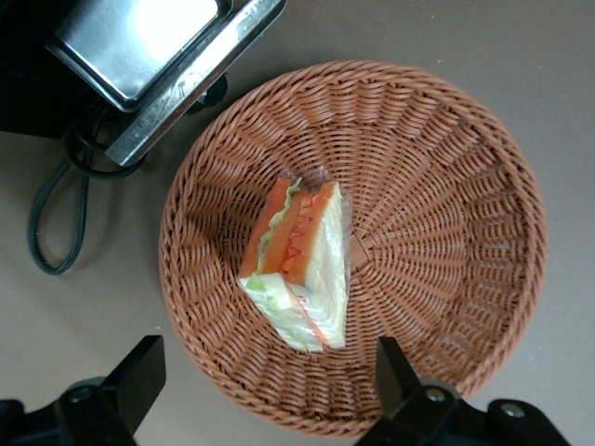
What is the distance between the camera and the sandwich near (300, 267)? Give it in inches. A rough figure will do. Roughly 8 in.
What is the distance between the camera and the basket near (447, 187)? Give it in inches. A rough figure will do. Roughly 12 in.
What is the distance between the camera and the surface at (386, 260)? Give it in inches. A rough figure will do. Roughly 12 in.
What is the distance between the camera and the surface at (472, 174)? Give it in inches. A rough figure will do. Roughly 11 in.
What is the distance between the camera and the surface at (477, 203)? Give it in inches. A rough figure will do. Roughly 12 in.
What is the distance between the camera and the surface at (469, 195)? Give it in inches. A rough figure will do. Roughly 12 in.
